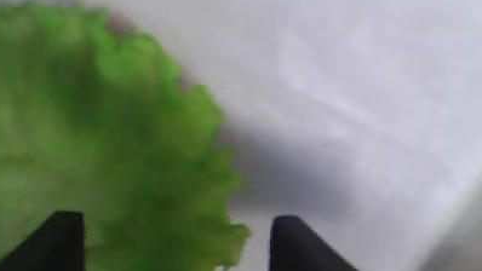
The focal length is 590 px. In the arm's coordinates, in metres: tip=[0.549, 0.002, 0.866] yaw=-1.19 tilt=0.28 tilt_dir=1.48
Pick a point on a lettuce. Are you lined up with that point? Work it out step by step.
Lettuce: pixel (24, 180)
Going straight down, the gripper lands at: (206, 204)
Error right in the picture ≈ -0.043 m
Error up in the picture ≈ 0.005 m
Picture right, in the arm's axes = (cos(yaw), sin(yaw)) = (cos(-1.19), sin(-1.19)) = (0.372, -0.928)
Picture up, in the arm's axes = (-sin(yaw), cos(yaw)) = (0.928, 0.372)
Move = error right × picture right + error up × picture up = -0.043 × (0.372, -0.928) + 0.005 × (0.928, 0.372) = (-0.011, 0.042) m
Goal = tip + move = (0.549, 0.002) + (-0.011, 0.042) = (0.538, 0.044) m
Length of the move = √((-0.011)² + 0.042²) = 0.043 m
Lined up (within 0.02 m)? 0.043 ≥ 0.02, so no
